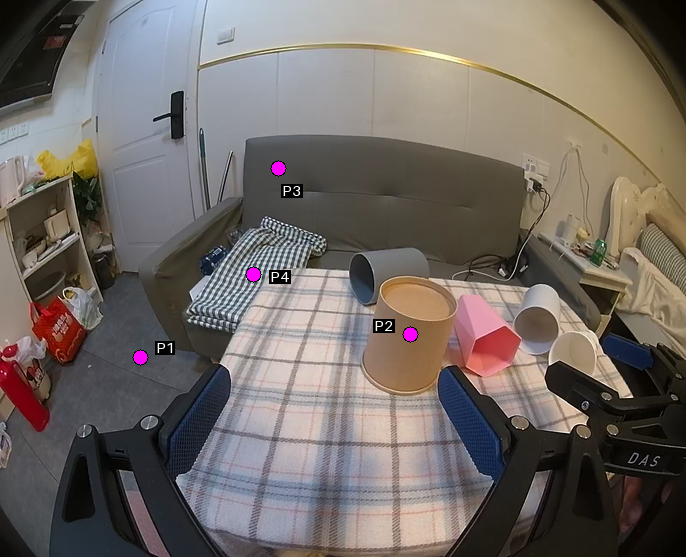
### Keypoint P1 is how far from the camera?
0.881 metres

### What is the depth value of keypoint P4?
0.750 metres

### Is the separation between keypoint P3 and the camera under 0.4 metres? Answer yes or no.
no

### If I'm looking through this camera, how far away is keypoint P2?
0.206 metres

